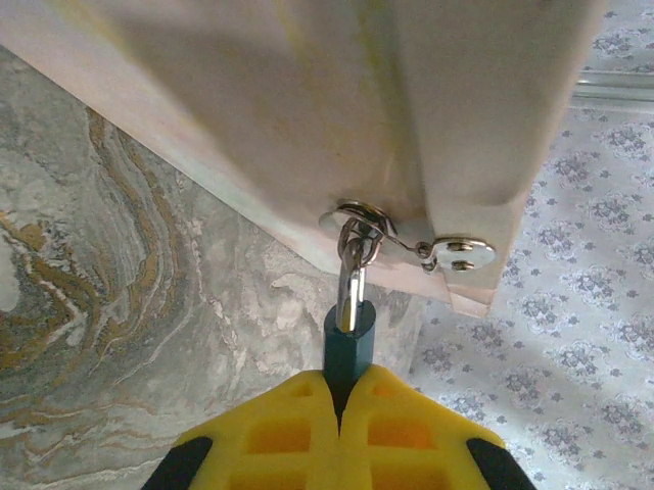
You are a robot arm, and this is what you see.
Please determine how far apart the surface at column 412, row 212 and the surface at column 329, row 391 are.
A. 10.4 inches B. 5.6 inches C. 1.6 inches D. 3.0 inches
C. 1.6 inches
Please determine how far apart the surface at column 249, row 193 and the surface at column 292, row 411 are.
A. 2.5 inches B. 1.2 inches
A. 2.5 inches
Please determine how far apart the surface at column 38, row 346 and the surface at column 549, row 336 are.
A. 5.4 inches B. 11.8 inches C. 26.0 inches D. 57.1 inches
C. 26.0 inches
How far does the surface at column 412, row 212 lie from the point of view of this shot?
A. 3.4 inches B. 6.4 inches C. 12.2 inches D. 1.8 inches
A. 3.4 inches
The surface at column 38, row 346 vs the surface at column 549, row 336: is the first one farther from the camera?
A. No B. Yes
A. No
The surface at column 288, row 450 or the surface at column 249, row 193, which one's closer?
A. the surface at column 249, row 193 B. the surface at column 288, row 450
B. the surface at column 288, row 450
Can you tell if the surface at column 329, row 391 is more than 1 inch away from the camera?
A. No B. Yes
B. Yes
